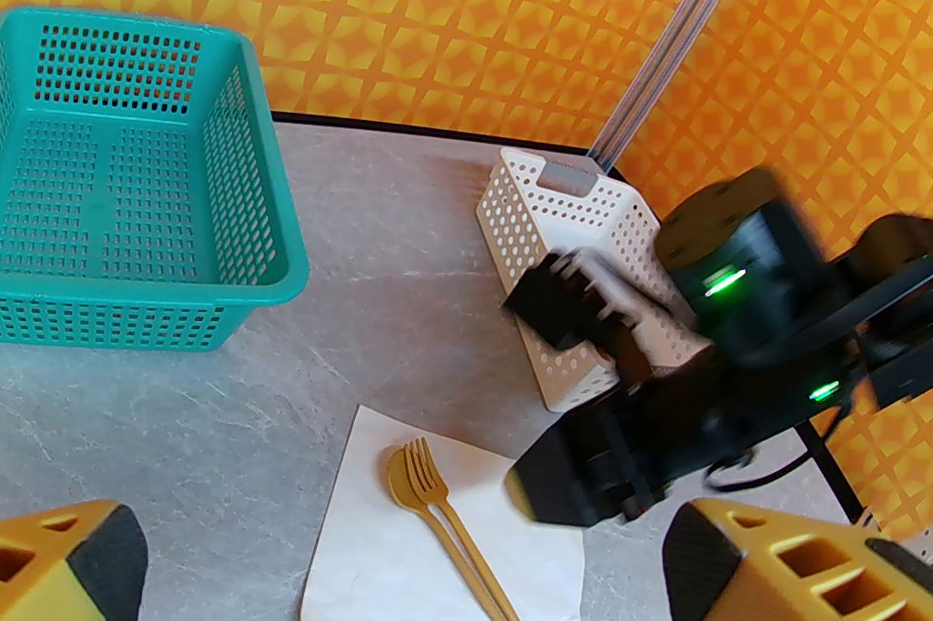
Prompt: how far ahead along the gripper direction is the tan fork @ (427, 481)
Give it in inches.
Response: Around 8.4 inches forward.

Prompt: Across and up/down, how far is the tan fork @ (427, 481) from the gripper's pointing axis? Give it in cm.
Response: The gripper should go 4.1 centimeters right and 25.3 centimeters down.

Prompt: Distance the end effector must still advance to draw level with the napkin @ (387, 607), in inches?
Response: About 4.8 inches.

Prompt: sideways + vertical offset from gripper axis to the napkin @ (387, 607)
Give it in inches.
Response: The sideways and vertical offset from the gripper's axis to the napkin @ (387, 607) is 0.4 inches right and 10.7 inches down.

